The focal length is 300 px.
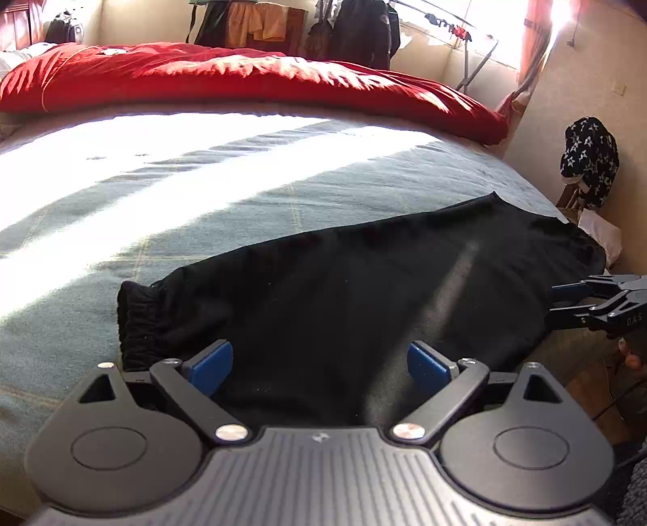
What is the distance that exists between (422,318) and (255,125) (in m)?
0.50

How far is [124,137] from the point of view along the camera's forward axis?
1.382 feet

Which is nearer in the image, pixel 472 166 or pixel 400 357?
pixel 400 357

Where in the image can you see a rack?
(466, 60)

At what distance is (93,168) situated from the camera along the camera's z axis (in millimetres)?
334

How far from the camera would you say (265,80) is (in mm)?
637

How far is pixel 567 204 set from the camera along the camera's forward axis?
1171mm

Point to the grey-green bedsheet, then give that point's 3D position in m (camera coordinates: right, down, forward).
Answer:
(201, 211), at (-0.130, -0.069, 0.310)

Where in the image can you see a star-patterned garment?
(590, 158)

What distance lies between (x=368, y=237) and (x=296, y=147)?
0.27 m

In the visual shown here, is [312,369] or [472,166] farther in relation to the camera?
[472,166]

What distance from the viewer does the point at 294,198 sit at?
0.37 meters

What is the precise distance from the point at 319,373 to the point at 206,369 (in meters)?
0.11

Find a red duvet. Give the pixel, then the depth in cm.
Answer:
(242, 81), 61.9 cm

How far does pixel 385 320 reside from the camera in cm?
25.3

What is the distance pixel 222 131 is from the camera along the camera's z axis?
0.50 metres

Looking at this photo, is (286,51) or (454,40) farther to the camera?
(454,40)

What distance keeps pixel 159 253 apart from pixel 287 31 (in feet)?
6.10

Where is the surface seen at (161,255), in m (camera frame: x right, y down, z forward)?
(-0.146, -0.016, 0.252)

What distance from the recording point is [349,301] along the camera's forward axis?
25.9 centimetres

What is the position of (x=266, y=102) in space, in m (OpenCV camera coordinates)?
(-0.139, -0.440, 0.684)
